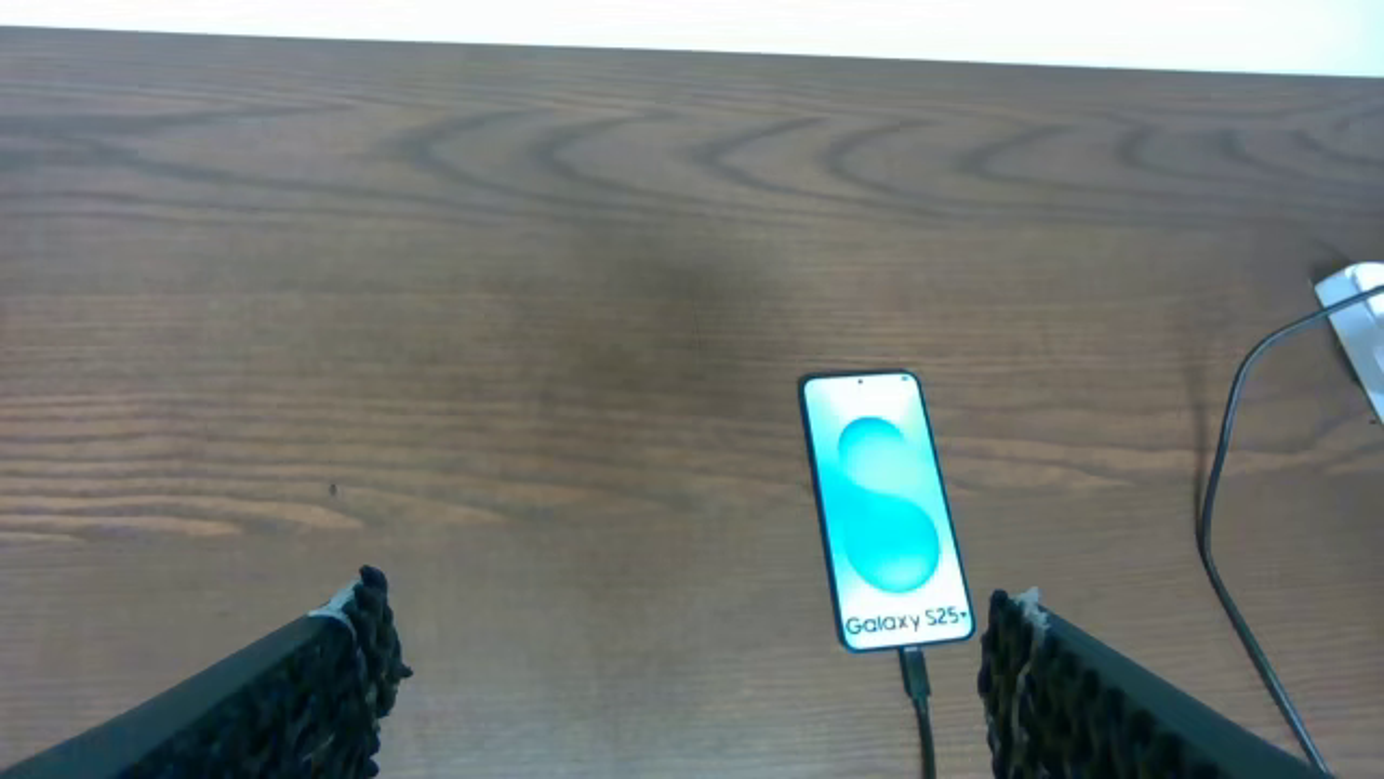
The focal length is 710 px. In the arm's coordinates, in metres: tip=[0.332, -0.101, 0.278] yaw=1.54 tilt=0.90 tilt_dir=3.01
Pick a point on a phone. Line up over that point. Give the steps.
Phone: pixel (900, 596)
Where the gripper would land: (622, 693)
Offset right in the picture: about 0.147 m
Offset up in the picture: about 0.050 m
Picture right, in the arm's axes = (cos(yaw), sin(yaw)) = (cos(1.54), sin(1.54)) = (0.031, 1.000)
Picture up, in the arm's axes = (-sin(yaw), cos(yaw)) = (-1.000, 0.031)
Move = offset right * picture right + offset up * picture up = 0.147 * (0.031, 1.000) + 0.050 * (-1.000, 0.031) = (-0.045, 0.149) m
Goal = tip + move = (0.332, -0.101) + (-0.045, 0.149) = (0.287, 0.048) m
Distance to move = sqrt((-0.045)^2 + 0.149^2) = 0.156 m
Lined up before the move (within 0.02 m)? 0.156 >= 0.02, so no
